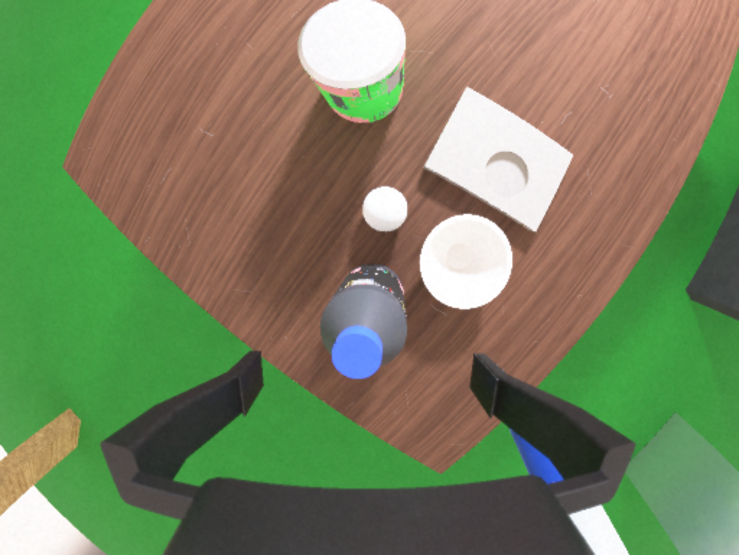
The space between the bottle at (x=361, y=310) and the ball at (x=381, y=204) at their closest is 1.3 inches.
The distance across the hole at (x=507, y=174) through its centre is 1.7 inches.
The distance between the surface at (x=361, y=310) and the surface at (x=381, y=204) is 4.0 inches.
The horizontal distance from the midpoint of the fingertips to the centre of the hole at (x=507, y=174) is 6.4 inches.
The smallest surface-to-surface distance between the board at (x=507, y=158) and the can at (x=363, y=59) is 1.9 inches.
